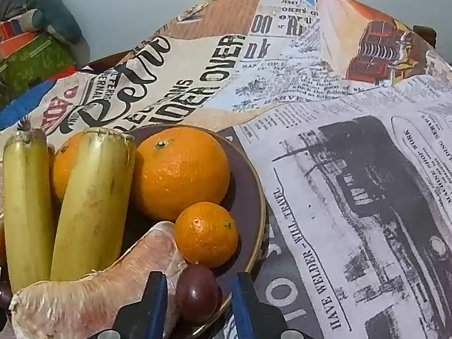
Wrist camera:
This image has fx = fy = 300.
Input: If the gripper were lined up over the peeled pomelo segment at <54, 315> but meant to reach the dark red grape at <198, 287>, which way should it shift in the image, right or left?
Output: right
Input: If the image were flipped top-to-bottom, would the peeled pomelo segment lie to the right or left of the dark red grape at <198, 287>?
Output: left
